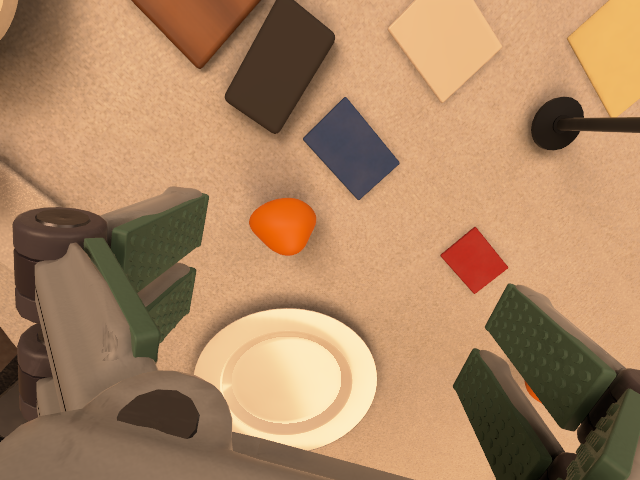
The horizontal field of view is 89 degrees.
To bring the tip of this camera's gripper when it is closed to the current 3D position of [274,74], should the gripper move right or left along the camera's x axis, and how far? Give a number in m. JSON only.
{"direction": "left", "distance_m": 0.063}

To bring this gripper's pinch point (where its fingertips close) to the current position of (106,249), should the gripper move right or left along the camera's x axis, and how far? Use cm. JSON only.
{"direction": "left", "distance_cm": 5.0}

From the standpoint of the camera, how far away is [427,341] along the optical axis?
1.910ft

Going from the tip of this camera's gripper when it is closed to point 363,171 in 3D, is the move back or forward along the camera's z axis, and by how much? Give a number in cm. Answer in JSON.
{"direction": "forward", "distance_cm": 33.9}

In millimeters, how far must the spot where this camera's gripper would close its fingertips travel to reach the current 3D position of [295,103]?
349

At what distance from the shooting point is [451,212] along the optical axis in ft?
1.649

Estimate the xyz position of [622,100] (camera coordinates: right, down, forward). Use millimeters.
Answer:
(424, -196, 460)

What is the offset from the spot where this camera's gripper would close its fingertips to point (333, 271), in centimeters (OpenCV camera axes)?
(1.4, 2.8, 39.6)

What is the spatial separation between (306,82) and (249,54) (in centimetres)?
7.4

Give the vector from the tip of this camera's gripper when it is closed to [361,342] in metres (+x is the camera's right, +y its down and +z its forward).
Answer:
(0.062, 0.150, 0.425)

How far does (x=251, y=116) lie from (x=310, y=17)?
0.432ft

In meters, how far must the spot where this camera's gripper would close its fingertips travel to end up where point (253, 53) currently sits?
0.369

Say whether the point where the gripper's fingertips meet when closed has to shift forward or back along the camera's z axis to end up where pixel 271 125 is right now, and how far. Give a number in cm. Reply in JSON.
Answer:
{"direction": "forward", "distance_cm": 29.1}

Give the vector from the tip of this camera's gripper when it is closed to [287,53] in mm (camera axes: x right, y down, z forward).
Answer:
(-47, -245, 265)

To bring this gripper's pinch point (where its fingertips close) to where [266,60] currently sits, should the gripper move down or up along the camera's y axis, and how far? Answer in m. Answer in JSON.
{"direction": "up", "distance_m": 0.237}

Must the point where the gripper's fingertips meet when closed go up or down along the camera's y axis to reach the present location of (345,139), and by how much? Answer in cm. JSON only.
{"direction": "up", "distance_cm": 16.0}

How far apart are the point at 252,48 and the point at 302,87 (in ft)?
0.236

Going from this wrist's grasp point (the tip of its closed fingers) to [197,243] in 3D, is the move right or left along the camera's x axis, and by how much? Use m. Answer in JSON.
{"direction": "left", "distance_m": 0.052}

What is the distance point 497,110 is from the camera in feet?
1.496

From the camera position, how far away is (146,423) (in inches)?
1.35
